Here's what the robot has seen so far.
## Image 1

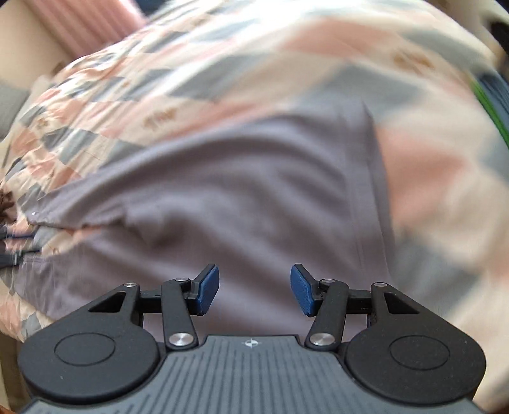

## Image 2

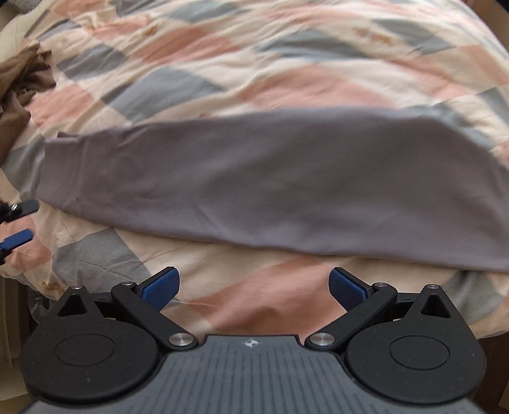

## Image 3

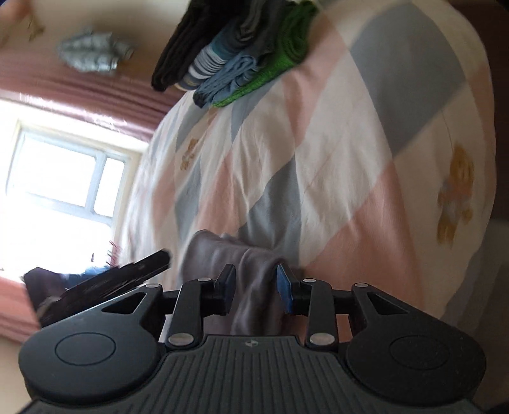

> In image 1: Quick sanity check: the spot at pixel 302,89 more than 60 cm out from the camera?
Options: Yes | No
No
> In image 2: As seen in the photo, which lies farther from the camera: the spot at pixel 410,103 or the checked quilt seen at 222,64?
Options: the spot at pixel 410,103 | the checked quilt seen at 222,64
the checked quilt seen at 222,64
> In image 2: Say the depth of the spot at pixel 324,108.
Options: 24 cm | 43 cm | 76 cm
24 cm
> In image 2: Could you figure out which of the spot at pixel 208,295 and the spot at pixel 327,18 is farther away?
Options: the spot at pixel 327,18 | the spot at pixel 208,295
the spot at pixel 327,18
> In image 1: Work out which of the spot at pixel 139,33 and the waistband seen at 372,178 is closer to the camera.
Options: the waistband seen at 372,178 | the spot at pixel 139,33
the waistband seen at 372,178
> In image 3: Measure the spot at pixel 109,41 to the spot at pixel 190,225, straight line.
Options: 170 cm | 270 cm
170 cm
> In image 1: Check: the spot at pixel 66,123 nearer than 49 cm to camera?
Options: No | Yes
No
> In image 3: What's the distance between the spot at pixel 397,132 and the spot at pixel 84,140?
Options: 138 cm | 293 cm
293 cm
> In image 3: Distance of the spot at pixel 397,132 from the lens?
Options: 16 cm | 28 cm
16 cm
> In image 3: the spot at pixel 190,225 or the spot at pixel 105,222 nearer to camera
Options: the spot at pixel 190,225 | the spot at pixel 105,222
the spot at pixel 190,225
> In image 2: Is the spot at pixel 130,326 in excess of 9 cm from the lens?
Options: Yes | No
No
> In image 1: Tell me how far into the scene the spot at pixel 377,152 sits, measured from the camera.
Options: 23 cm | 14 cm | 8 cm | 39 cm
23 cm
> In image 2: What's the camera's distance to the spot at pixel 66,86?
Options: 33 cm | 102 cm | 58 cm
33 cm
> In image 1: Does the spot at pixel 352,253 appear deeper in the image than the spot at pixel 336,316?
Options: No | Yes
Yes
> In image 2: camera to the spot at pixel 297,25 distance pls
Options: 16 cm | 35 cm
35 cm
